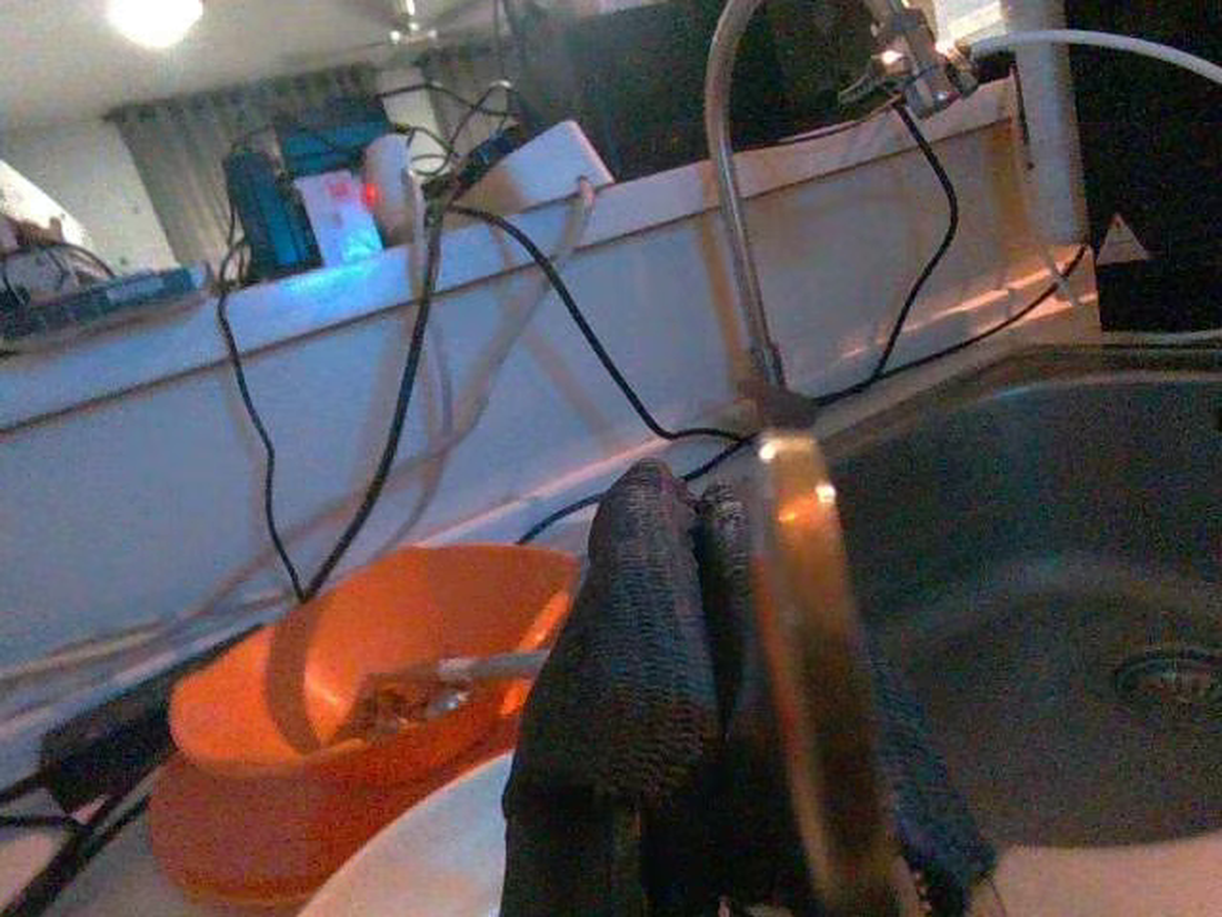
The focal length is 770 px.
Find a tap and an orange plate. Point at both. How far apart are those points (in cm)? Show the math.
Tap: at (936, 77), depth ≈ 38.6 cm
Orange plate: at (256, 715), depth ≈ 36.9 cm
Difference across the image ≈ 46.3 cm
Depth difference = 38.6 - 36.9 = 1.7 cm
Distance = √(difference across the image² + depth difference²) = √(46.3² + 1.7²) = 46.3 cm
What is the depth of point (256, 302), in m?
0.462
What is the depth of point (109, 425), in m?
0.443
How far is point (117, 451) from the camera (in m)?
0.447
